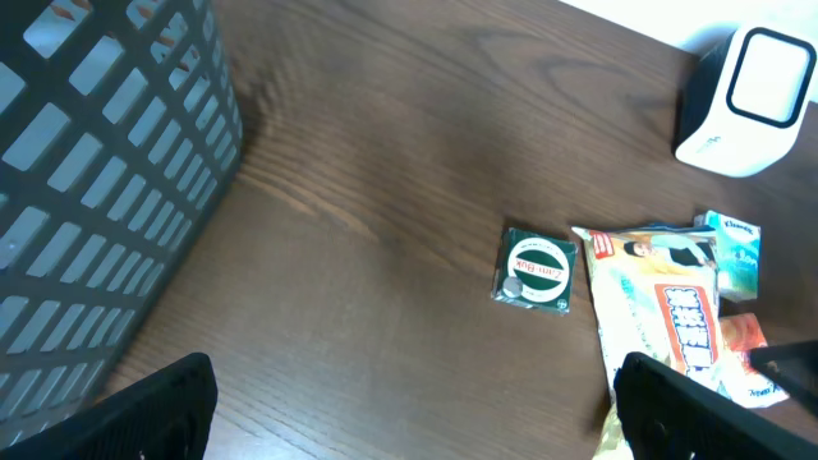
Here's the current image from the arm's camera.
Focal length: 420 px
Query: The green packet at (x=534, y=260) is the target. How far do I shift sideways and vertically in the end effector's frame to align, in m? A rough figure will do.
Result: 0.11 m right and 0.11 m down
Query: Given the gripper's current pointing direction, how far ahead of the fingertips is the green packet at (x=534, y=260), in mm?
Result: 241 mm
